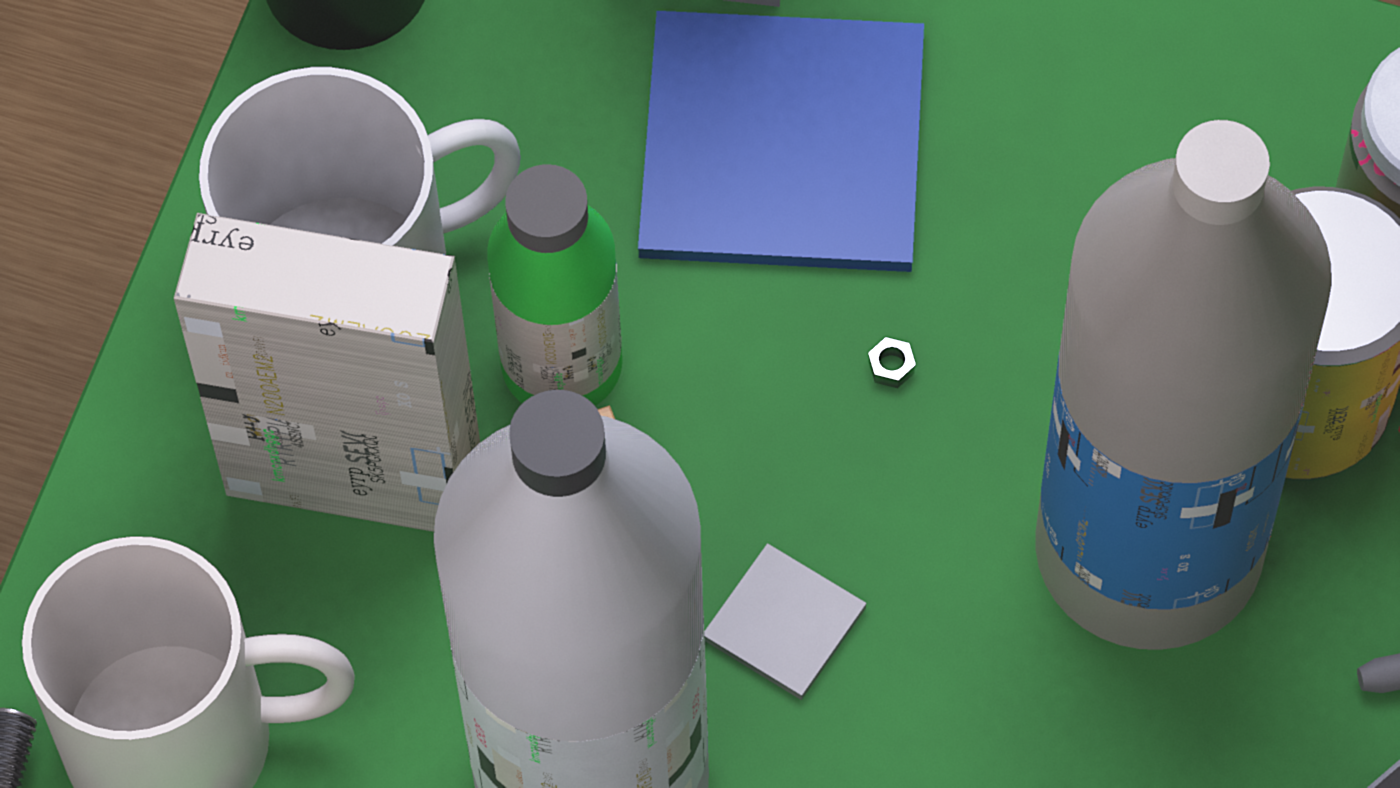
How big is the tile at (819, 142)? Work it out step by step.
Real size ≈ 10.8 cm
Endpoints: (647, 134), (917, 147)
Size in the image = √((917 - 647)² + (147 - 134)²) = 270 px
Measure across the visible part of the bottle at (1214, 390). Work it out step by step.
Real size ≈ 8.6 cm
Endpoints: (1058, 359), (1302, 408)
Size in the image = √((1302 - 1058)² + (408 - 359)²) = 249 px
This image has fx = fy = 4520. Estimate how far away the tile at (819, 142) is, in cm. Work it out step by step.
Depth = focal length × real size / size in the image = 4520 × 10.8 / 270 = 180.8 cm
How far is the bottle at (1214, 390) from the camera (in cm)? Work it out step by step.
Depth = focal length × real size / size in the image = 4520 × 8.6 / 249 = 156.1 cm
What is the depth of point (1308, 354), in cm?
153.0
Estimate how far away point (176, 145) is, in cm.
260.7
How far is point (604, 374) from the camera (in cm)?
174.9
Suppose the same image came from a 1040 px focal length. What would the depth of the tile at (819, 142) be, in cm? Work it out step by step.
Depth = focal length × real size / size in the image = 1040 × 10.8 / 270 = 41.6 cm
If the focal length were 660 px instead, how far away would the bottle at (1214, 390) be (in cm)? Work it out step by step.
Depth = focal length × real size / size in the image = 660 × 8.6 / 249 = 22.8 cm
